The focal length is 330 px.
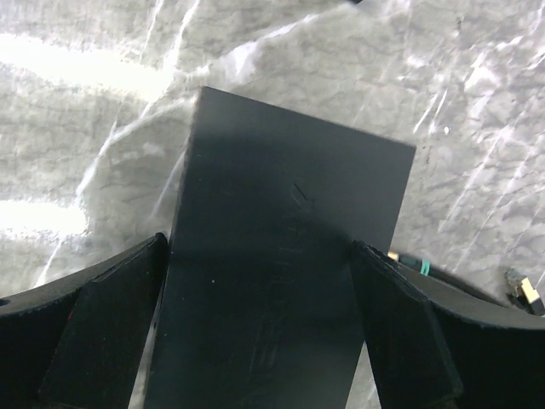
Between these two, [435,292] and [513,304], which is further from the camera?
[513,304]

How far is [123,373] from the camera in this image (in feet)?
0.353

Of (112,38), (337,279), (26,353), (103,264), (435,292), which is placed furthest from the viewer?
(337,279)

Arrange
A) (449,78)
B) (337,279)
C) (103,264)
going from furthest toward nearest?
(449,78), (337,279), (103,264)

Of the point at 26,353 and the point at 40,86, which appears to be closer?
the point at 26,353

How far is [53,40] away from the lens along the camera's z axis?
0.411 feet

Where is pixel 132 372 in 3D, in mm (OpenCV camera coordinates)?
(-48, 57, 114)

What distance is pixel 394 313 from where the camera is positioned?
0.321 ft

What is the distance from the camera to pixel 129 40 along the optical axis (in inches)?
5.23

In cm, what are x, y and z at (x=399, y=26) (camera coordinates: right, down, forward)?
(6.5, -9.1, 16.6)

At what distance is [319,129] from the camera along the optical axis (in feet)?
0.455

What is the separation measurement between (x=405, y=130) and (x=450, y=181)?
1.76 inches

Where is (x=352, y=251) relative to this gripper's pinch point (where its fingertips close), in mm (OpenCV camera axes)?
(43, 3, 3)

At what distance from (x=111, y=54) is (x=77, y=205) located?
6.3cm

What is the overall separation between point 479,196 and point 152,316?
0.647 ft

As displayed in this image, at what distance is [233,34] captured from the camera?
14.4 centimetres

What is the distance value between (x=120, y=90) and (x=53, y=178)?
45mm

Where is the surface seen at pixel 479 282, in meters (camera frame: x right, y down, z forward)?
(0.138, 0.050, 0.220)

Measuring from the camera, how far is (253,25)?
14.6cm

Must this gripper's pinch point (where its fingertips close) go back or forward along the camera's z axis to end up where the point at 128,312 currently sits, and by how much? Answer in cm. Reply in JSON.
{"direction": "back", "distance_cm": 3.9}

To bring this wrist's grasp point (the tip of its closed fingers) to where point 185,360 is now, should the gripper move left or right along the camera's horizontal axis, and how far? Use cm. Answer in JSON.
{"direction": "left", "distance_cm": 3.1}

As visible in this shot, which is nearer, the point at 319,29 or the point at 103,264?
the point at 103,264

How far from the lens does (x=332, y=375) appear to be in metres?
0.164

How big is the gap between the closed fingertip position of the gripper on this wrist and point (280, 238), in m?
0.013

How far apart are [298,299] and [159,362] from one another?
65 mm

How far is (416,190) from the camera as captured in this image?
0.189 m

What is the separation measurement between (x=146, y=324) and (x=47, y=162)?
0.076m
